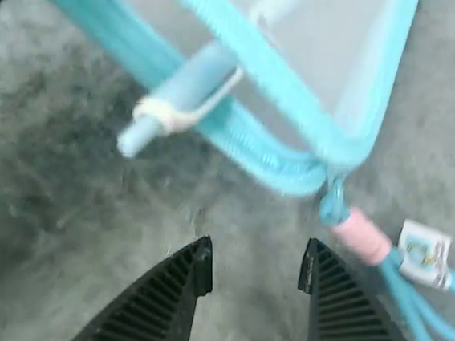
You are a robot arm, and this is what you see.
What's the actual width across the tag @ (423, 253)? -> Just about 3.0 cm.
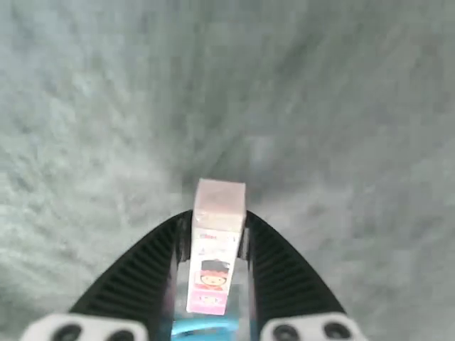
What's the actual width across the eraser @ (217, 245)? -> Just about 1.7 cm.
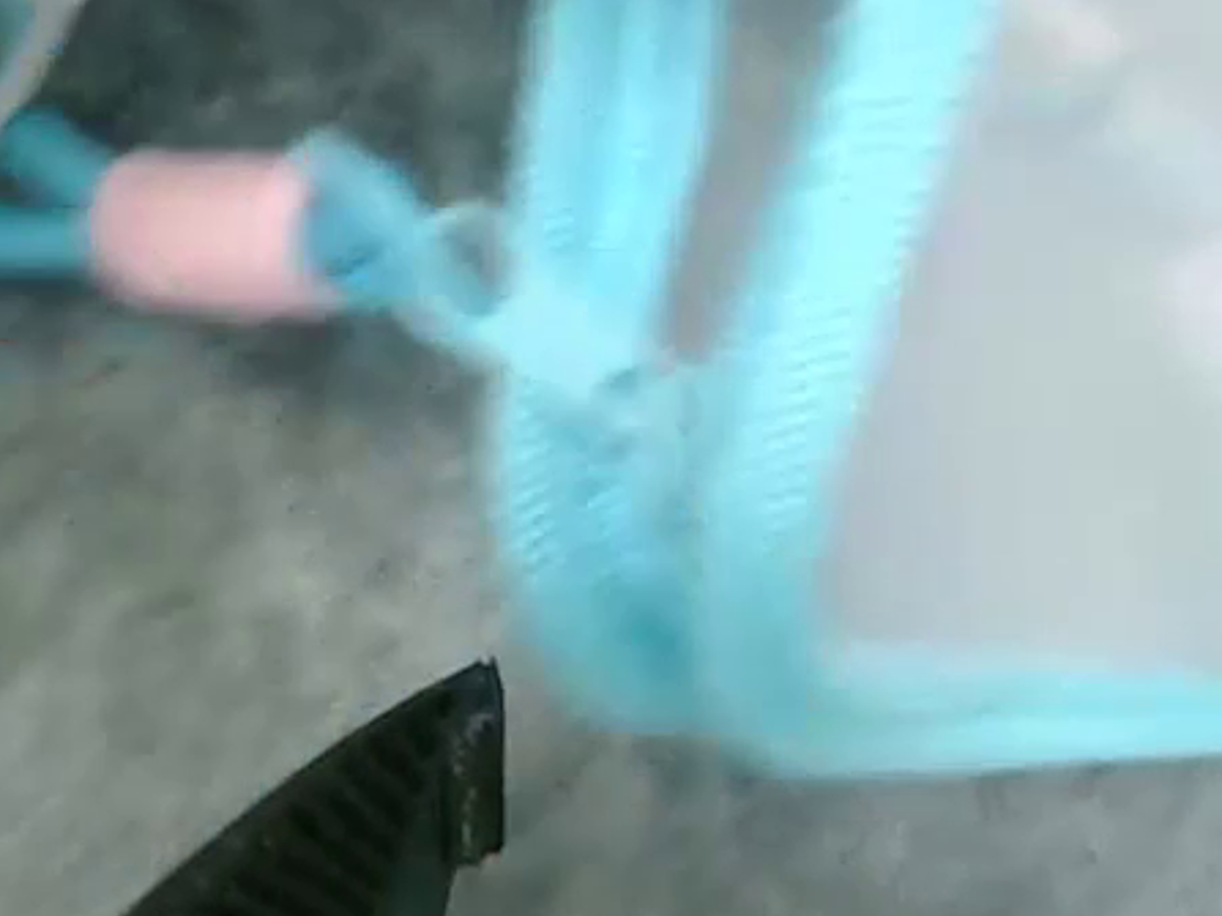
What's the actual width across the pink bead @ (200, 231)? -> Just about 2.6 cm.
